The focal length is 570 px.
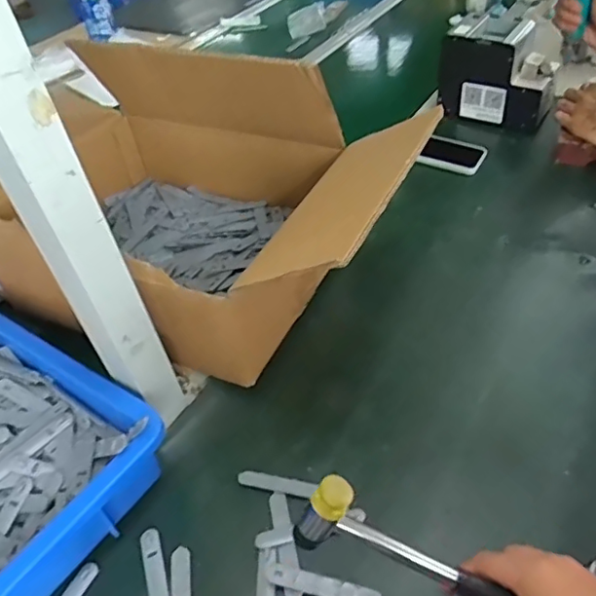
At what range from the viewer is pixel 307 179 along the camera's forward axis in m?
0.73

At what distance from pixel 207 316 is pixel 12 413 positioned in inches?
8.90

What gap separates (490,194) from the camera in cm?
85.0

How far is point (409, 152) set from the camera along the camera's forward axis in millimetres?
525

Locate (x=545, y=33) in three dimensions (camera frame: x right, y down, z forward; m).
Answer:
(0.591, -0.631, 1.302)

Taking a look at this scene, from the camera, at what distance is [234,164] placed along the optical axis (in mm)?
776

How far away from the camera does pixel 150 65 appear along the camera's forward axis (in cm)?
67.9

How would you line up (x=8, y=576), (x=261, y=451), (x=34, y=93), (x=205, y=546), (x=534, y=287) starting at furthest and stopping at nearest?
(x=534, y=287) → (x=261, y=451) → (x=205, y=546) → (x=8, y=576) → (x=34, y=93)

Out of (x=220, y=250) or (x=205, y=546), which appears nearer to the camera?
(x=205, y=546)

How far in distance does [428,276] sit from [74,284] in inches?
17.27

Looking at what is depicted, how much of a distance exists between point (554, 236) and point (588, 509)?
0.41 metres

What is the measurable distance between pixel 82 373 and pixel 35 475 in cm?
9.7

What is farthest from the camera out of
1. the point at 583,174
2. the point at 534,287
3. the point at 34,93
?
the point at 583,174

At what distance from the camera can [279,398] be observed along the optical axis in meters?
0.61

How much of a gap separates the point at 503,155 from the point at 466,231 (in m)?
0.21

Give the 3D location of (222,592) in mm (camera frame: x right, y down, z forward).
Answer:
(-61, 242, 481)

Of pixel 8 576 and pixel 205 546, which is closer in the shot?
pixel 8 576

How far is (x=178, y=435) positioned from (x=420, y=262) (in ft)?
1.22

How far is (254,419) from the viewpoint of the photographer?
0.60 meters

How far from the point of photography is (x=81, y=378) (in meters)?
0.56

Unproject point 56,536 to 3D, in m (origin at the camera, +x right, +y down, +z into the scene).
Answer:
(-0.189, 0.188, 0.470)

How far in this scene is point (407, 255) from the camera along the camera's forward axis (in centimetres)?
74.7

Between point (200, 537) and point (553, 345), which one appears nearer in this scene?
point (200, 537)
